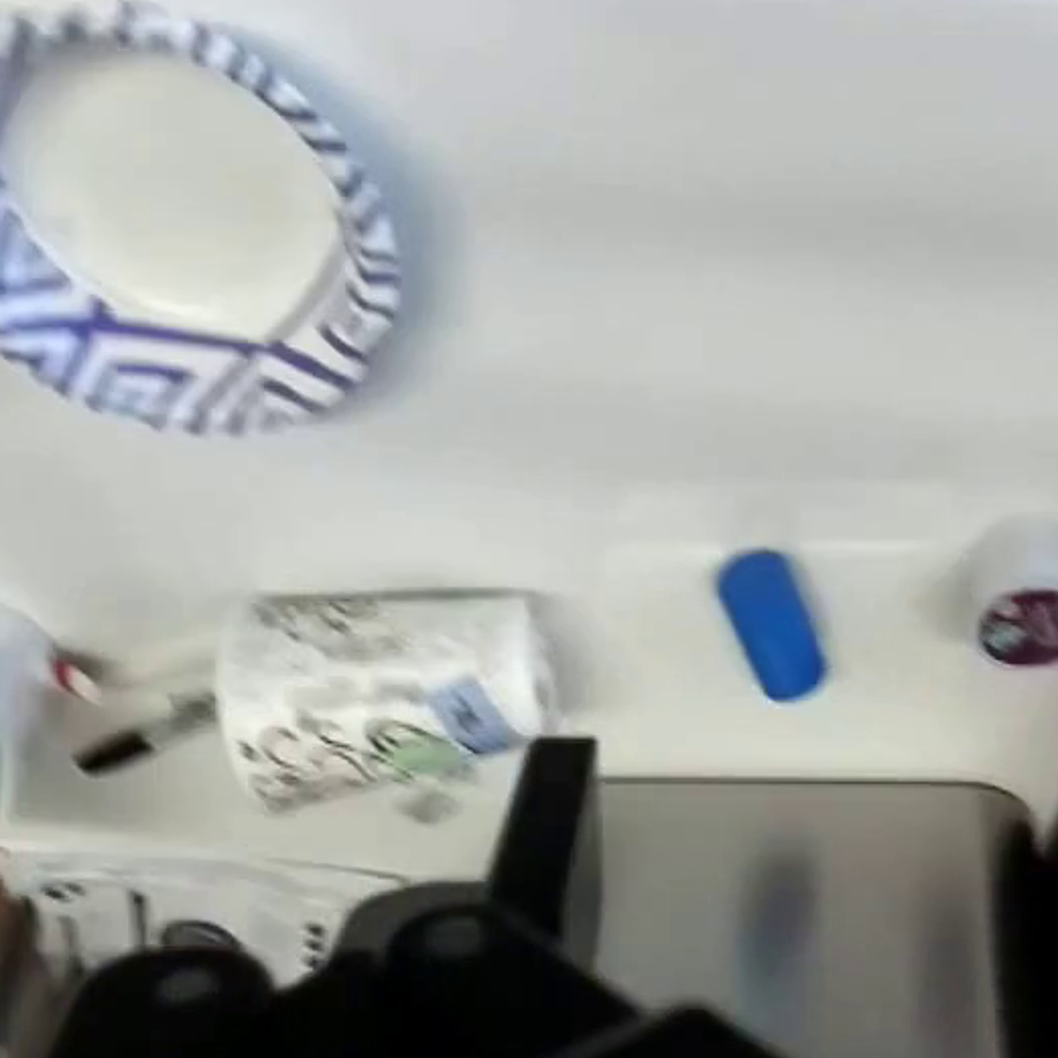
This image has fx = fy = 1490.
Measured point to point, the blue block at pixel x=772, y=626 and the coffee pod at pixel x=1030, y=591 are 4.0 inches apart.
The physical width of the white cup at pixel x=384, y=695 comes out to 3.0 inches.
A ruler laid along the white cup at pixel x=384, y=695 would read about 5.0 inches.
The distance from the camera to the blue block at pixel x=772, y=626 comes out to 22.6 inches.
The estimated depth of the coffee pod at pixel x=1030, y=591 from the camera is 20.9 inches.
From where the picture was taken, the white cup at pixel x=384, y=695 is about 22.1 inches away.
